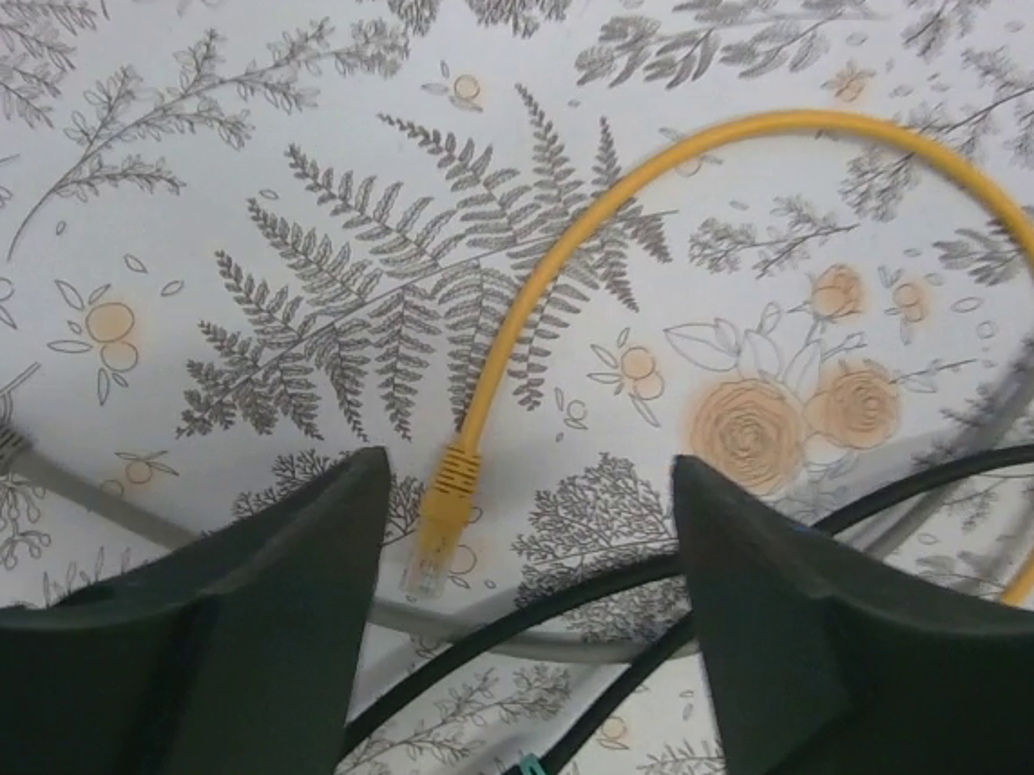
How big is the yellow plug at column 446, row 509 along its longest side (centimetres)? Approximately 4.8 cm
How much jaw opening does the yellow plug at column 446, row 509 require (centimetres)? Approximately 1.3 cm
